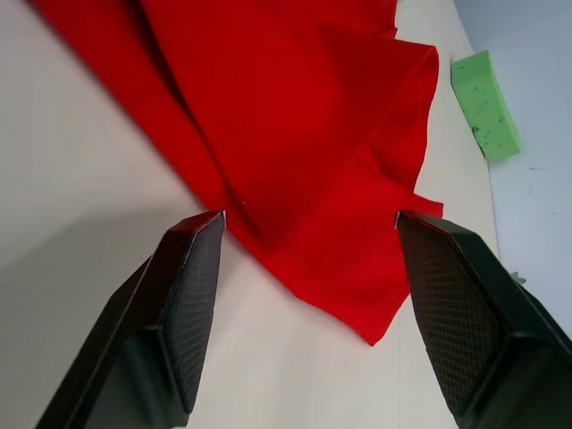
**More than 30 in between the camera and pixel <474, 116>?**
no

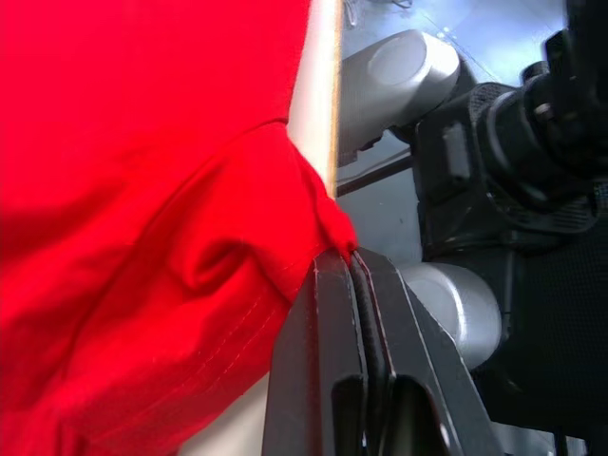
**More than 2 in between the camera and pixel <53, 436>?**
yes

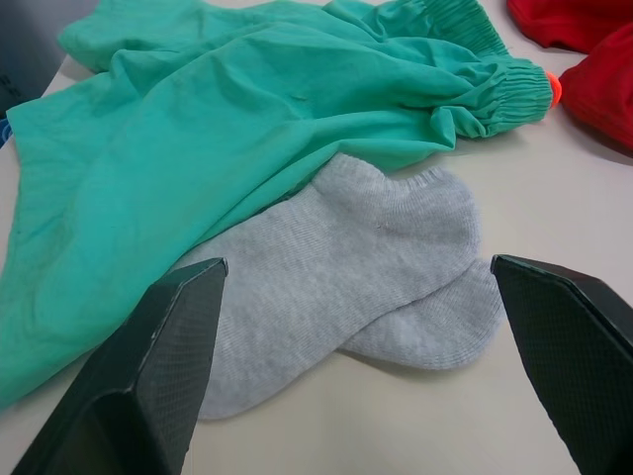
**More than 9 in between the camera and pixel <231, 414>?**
no

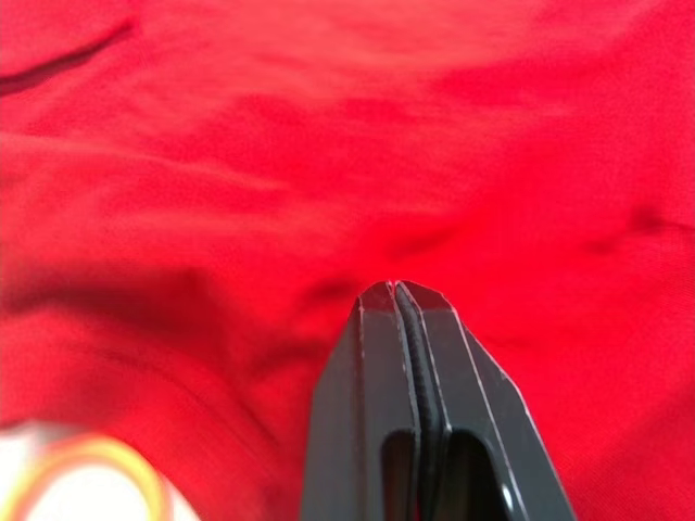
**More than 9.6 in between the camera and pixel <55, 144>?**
no

